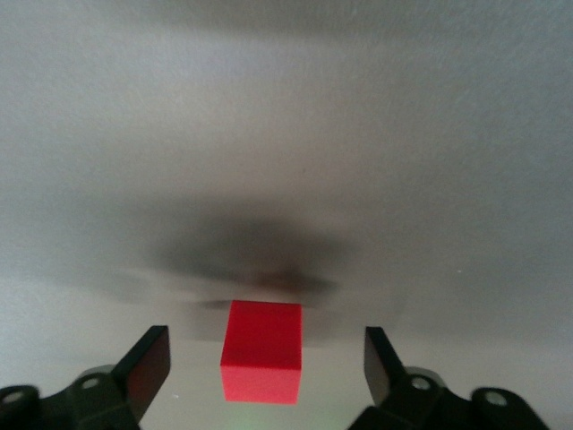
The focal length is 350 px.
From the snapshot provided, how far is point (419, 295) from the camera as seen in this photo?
0.153 meters

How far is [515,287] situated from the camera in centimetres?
14.8

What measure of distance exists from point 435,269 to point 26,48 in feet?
0.519

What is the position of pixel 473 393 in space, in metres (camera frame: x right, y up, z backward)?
(0.054, -0.051, -0.101)

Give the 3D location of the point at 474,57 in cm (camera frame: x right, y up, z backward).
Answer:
(5.1, 4.4, -9.4)

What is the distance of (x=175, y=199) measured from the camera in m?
0.128

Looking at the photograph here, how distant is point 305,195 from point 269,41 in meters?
0.052

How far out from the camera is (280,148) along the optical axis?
0.375 ft

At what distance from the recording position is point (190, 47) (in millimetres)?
98

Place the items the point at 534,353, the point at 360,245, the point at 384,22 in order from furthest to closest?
1. the point at 534,353
2. the point at 360,245
3. the point at 384,22

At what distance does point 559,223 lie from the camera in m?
0.127

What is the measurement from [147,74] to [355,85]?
6.2 centimetres

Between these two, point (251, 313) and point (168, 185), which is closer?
point (168, 185)

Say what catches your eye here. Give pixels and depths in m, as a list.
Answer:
- red cube (261, 355): 0.142 m

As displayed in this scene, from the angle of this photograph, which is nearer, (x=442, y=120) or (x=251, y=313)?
(x=442, y=120)

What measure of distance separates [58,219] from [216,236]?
0.208 feet

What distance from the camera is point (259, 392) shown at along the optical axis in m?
0.149

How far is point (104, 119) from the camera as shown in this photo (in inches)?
4.40
